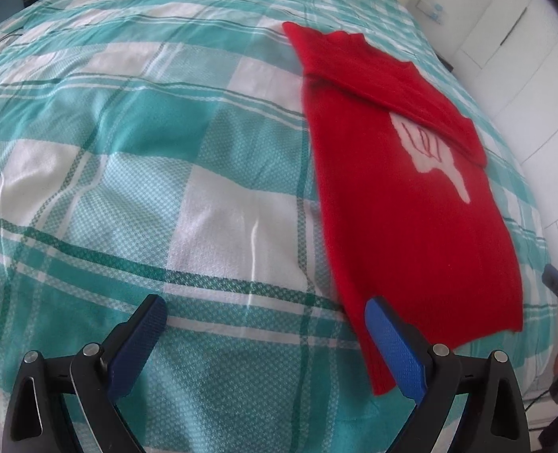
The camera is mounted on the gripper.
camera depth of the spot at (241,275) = 0.123 m
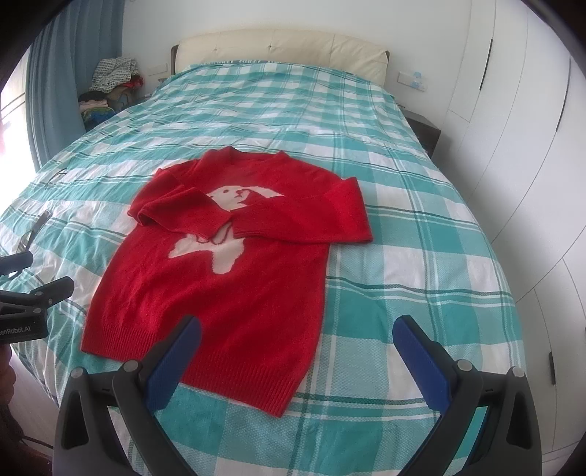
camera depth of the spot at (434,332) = 0.259 m
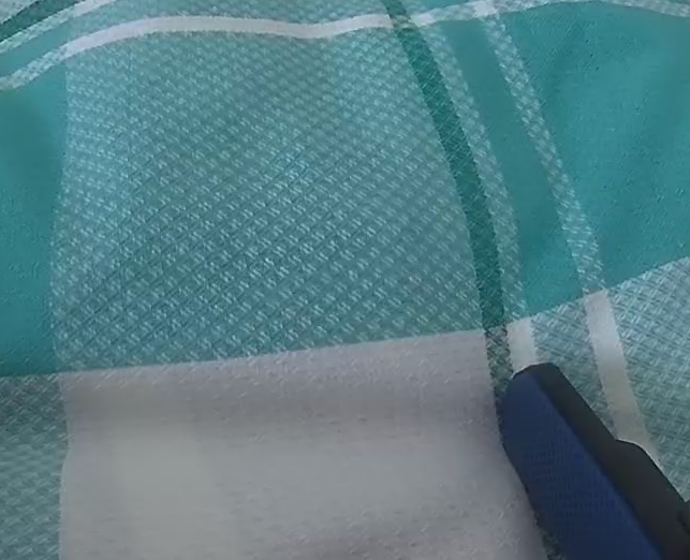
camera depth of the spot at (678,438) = 0.105 m
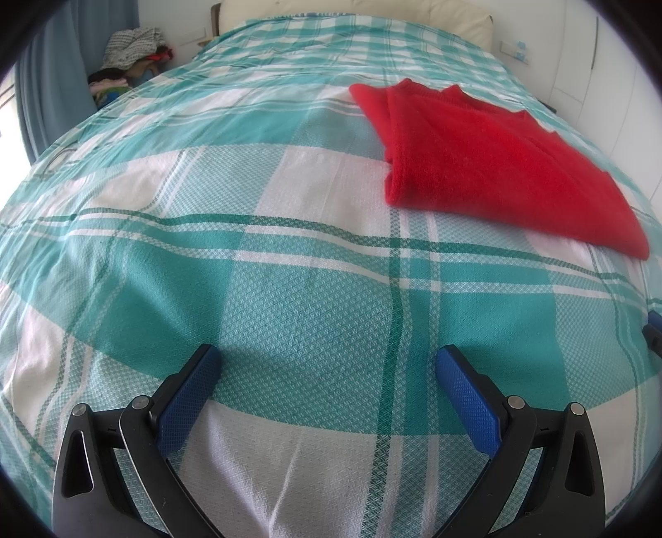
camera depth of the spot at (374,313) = 0.099 m
